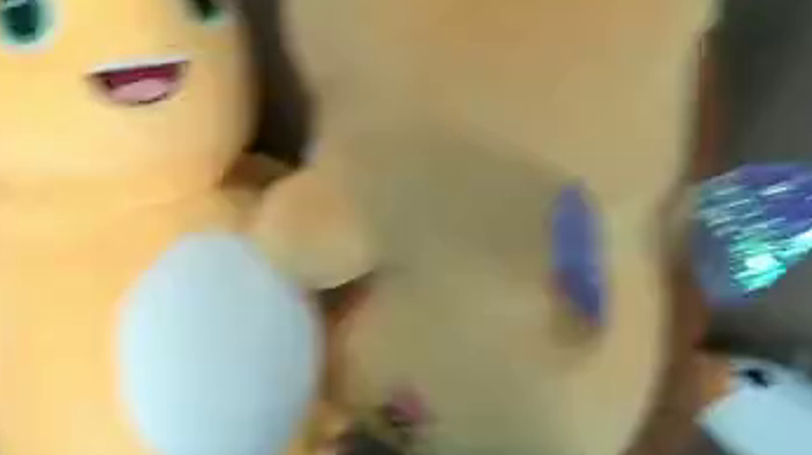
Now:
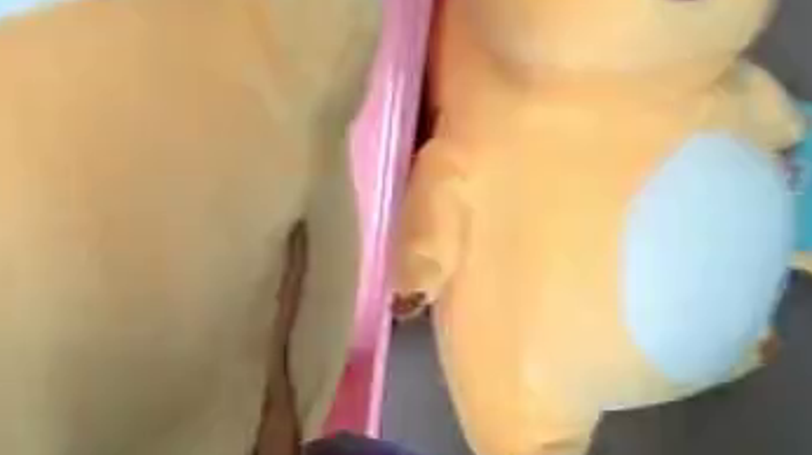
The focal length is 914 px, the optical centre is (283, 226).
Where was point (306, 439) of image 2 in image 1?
moved
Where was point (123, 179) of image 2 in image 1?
out of view
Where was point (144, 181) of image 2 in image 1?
out of view
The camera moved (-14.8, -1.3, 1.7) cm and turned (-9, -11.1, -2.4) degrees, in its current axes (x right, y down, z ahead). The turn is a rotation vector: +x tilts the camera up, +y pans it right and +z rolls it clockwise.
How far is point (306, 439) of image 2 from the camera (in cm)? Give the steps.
In image 1: it moved, so can't triangulate
Depth by eye: about 14.1 cm
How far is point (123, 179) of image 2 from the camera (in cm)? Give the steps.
In image 1: out of view, so can't triangulate
Depth by eye: about 12.5 cm
